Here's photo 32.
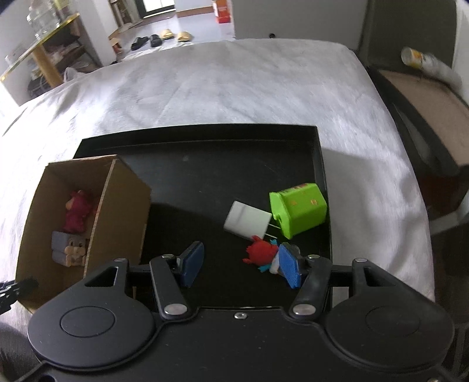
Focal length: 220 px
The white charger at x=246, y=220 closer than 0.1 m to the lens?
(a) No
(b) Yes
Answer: a
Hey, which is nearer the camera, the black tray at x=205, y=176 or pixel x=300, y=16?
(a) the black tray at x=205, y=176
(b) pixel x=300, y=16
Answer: a
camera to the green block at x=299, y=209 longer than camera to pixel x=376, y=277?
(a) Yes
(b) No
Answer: a
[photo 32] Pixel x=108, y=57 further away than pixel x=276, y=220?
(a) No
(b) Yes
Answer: b
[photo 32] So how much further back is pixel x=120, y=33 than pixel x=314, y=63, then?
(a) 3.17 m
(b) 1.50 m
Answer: b
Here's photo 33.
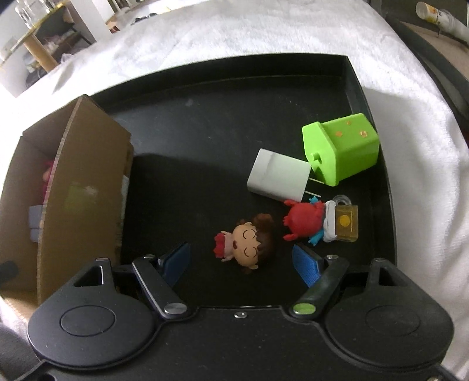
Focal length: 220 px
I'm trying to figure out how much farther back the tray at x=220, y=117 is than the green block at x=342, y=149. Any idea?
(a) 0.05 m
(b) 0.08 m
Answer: b
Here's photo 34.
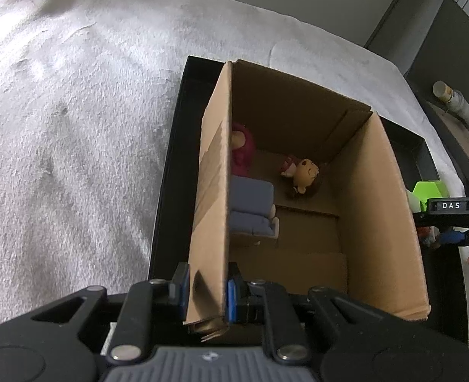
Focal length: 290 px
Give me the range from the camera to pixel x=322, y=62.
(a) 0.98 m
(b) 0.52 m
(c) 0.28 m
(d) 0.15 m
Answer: b
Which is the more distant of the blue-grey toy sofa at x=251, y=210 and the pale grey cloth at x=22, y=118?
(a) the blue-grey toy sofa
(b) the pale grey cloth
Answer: b
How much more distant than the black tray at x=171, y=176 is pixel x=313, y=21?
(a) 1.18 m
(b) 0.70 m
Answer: a
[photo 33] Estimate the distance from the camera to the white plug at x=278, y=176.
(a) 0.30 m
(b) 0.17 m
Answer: b
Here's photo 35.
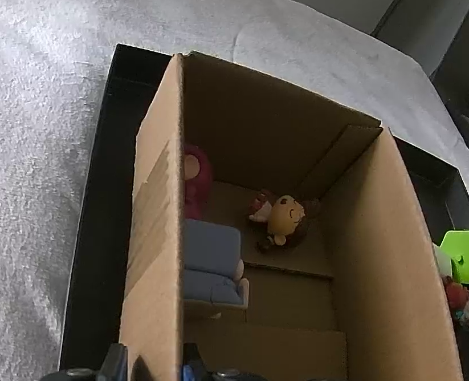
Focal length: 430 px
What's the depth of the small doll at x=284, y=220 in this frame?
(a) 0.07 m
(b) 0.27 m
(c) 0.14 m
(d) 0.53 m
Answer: b
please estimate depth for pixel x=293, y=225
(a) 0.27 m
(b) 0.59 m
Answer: a
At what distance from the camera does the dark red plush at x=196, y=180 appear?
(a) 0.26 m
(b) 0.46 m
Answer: a
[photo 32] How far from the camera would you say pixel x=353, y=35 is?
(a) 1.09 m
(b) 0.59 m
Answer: a
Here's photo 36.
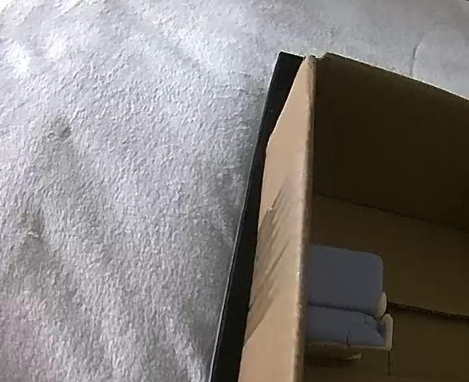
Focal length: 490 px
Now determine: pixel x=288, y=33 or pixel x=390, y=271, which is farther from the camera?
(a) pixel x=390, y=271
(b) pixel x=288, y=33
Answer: b
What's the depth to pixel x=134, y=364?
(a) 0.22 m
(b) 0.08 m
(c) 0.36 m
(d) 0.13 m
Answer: a
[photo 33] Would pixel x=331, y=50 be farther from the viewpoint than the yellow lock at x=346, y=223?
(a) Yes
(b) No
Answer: a
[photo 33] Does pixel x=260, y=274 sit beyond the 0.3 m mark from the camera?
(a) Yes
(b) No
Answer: b
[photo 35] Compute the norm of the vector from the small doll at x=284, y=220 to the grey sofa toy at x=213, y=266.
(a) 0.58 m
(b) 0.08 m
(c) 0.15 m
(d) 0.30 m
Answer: b
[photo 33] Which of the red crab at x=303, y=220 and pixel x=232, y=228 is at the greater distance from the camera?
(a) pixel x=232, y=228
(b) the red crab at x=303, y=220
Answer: a
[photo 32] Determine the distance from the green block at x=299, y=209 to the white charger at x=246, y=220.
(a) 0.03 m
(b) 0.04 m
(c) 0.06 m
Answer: c
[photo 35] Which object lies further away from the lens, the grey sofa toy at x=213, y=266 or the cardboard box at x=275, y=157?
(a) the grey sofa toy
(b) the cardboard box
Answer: b
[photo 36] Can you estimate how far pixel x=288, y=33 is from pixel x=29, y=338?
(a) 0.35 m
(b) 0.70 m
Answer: a
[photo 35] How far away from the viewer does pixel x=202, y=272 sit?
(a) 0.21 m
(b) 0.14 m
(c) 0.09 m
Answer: a
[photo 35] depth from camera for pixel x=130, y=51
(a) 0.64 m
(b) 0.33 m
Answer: b
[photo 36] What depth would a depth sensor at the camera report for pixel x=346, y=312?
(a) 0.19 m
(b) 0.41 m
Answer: a
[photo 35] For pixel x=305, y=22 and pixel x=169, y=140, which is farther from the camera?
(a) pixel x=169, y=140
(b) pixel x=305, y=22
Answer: b
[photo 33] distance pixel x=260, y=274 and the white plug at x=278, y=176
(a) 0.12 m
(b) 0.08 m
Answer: b
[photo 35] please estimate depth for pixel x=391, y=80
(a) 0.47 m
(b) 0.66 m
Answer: b
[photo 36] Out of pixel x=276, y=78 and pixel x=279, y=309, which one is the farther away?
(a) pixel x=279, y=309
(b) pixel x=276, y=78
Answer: b
